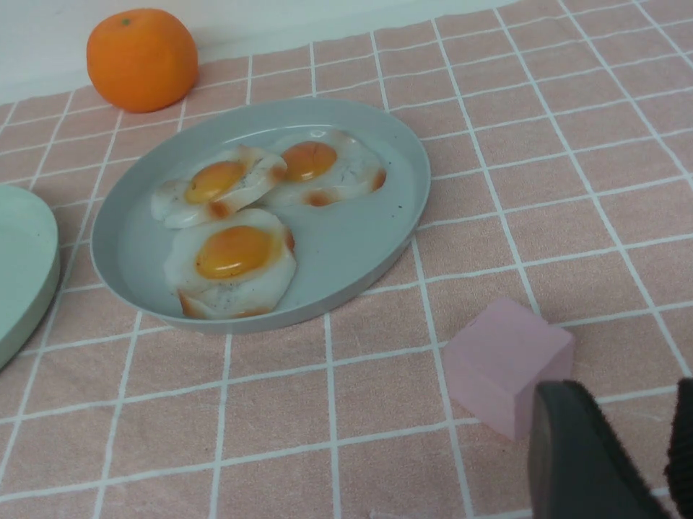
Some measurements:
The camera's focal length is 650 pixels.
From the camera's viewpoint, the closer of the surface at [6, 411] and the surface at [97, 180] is the surface at [6, 411].
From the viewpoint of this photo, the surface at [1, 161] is 471 mm away.
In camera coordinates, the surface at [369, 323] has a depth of 301 mm.
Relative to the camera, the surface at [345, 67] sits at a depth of 479 mm.
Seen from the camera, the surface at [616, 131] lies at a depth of 367 mm.
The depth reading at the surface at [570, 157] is 359 mm.
